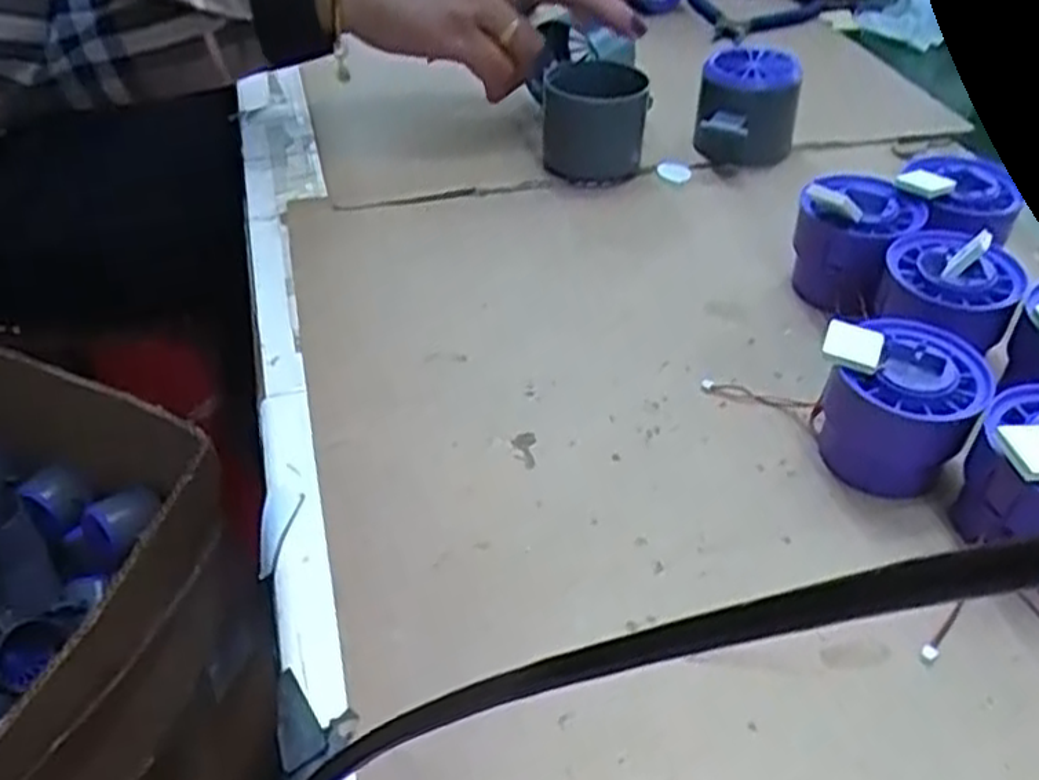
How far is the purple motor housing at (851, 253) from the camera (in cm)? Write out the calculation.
Edge pixels: (857, 174), (857, 316)
Real size ≈ 6.8 cm
Size in pixels = 316 − 174 = 142 px
Focal length ≈ 920 px
Depth = focal length × real size / size in pixels = 920 × 6.8 / 142 = 44.1 cm
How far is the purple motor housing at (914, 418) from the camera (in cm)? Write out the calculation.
Edge pixels: (943, 329), (850, 486)
Real size ≈ 7.2 cm
Size in pixels = √((943 − 850)² + (486 − 329)²) = 182 px
Depth = focal length × real size / size in pixels = 920 × 7.2 / 182 = 36.4 cm
